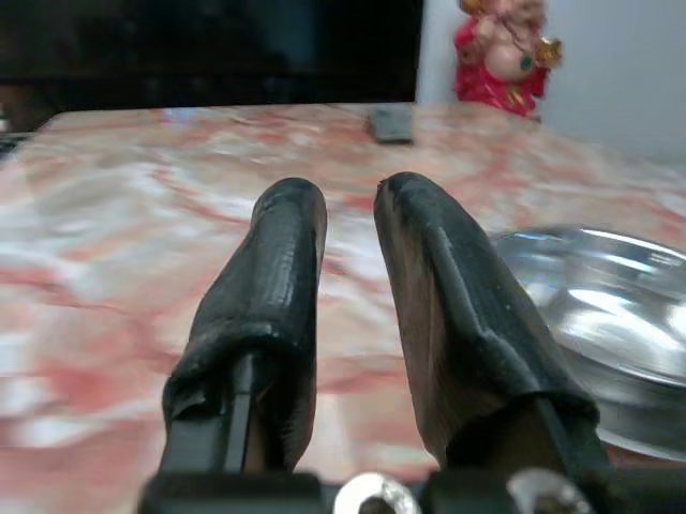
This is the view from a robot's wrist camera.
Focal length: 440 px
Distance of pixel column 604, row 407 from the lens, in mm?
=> That's 200 millimeters.
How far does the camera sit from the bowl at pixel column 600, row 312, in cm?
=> 29.0 centimeters from the camera.
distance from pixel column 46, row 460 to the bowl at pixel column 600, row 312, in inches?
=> Close to 12.9 inches.
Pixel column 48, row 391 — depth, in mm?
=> Around 233 millimeters.
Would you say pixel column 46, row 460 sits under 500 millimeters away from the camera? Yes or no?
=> yes
